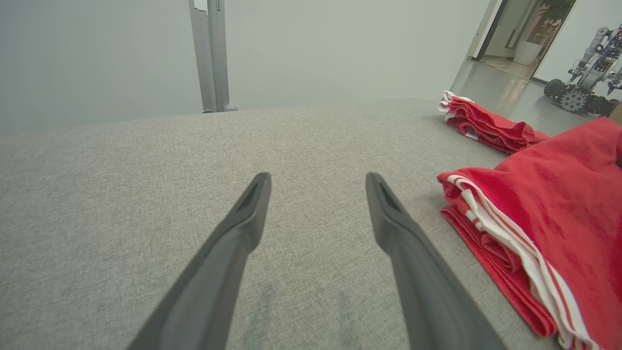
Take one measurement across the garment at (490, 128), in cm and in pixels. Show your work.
True size: about 4.7 cm
Endpoints: (484, 143), (496, 114)
Apparent size = sqrt((496 - 484)^2 + (143 - 114)^2) = 31 px
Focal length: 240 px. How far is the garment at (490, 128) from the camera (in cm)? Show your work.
Depth = focal length * true size / apparent size = 240 * 4.7 / 31 = 36.4 cm
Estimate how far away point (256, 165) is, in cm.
24.1
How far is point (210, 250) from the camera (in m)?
0.067
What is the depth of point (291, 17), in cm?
60.3
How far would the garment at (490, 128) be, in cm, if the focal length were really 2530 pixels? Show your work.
Depth = focal length * true size / apparent size = 2530 * 4.7 / 31 = 383.6 cm
